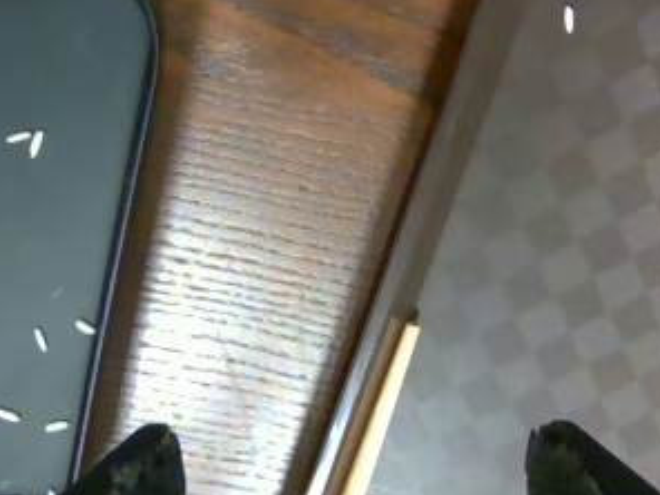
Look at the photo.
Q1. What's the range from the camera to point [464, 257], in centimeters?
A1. It's about 20 cm away.

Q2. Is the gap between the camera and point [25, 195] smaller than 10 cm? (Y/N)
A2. N

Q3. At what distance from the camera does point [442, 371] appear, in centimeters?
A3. 21 cm, roughly.

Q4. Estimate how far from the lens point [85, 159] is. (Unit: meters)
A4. About 0.19 m.

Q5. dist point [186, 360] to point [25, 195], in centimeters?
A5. Close to 6 cm.

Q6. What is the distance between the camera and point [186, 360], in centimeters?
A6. Its depth is about 21 cm.

